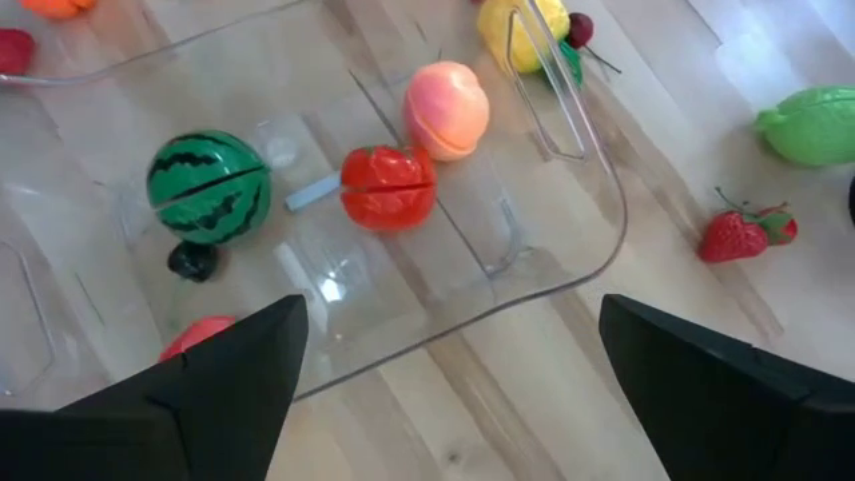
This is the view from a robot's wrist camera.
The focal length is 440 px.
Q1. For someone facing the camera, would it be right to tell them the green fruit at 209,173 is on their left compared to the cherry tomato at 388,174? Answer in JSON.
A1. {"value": "no"}

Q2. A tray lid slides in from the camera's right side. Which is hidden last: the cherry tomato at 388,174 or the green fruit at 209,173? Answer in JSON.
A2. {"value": "the green fruit"}

